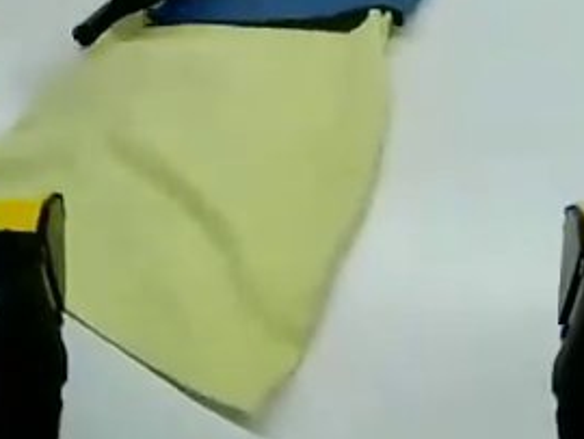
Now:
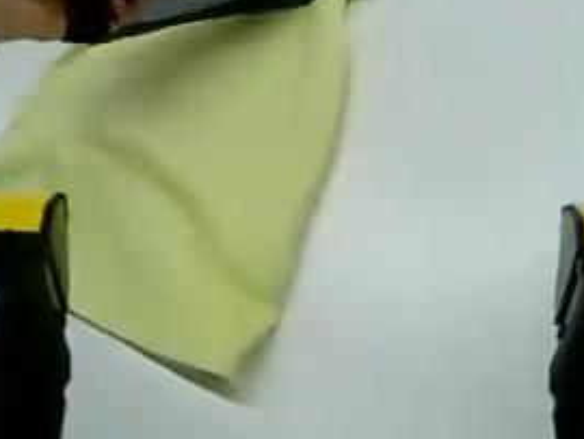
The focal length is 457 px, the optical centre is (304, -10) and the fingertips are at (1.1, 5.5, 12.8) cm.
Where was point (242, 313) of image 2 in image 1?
[267, 350]
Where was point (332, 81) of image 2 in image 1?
[370, 123]
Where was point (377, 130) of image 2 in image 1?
[412, 179]
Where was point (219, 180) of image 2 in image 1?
[246, 208]
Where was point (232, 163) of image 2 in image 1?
[260, 192]
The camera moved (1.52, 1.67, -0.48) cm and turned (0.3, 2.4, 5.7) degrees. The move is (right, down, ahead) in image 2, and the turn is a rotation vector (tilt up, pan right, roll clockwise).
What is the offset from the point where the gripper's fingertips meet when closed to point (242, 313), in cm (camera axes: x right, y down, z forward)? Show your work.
Same point in image 1: (267, 350)
Lens distortion: too large to triangulate
Depth: about 13.1 cm
Right of the camera: about -2.2 cm
Down from the camera: about 11.4 cm
Offset = (right, down, depth) - fingertips = (-2.2, 11.4, 13.1) - (1.1, 5.5, 12.8) = (-3.3, 5.9, 0.3) cm
Would closing now pinch that exact spot? no
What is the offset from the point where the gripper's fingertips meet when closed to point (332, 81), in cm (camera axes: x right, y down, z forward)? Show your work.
Same point in image 1: (370, 123)
Lens distortion: too large to triangulate
Depth: about 22.0 cm
Right of the camera = (x - centre x) * depth / focal length = (332 - 304) * 22.0 / 457 = 1.3 cm
Down from the camera = (y - centre y) * depth / focal length = (81 - (-10)) * 22.0 / 457 = 4.4 cm
Offset = (right, down, depth) - fingertips = (1.3, 4.4, 22.0) - (1.1, 5.5, 12.8) = (0.2, -1.1, 9.2) cm
Would closing now pinch that exact spot? no
